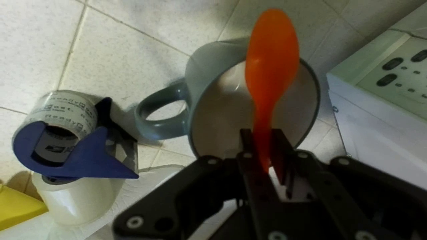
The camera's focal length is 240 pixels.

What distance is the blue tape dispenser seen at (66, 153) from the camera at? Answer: 20.5 centimeters
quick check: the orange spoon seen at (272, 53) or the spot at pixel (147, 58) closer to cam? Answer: the orange spoon seen at (272, 53)
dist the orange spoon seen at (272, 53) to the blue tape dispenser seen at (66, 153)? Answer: 18.2 centimeters
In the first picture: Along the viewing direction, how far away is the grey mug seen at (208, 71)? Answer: 15.7 centimeters
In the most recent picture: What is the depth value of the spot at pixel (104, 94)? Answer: 22.3 centimeters
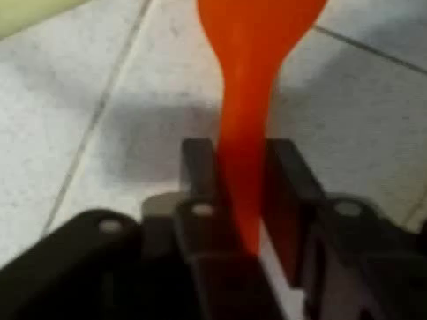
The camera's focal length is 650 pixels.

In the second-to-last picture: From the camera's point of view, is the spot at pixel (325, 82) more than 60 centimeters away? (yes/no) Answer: no
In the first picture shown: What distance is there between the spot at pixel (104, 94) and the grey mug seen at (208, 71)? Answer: 11.8 centimeters
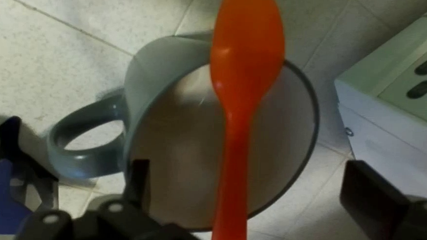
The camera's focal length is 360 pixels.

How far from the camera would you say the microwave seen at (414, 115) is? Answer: 22.3 centimeters
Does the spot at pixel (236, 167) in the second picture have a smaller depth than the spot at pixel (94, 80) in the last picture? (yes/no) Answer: yes
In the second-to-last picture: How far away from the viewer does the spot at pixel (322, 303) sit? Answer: 13.2 centimeters
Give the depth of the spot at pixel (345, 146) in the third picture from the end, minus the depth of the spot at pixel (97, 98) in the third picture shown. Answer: 11.9 centimeters
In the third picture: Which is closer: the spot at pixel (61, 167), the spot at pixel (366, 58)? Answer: the spot at pixel (61, 167)
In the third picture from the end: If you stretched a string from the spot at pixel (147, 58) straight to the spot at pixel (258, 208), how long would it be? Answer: 17.9 centimeters
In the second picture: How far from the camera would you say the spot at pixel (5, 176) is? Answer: 17.7 centimeters
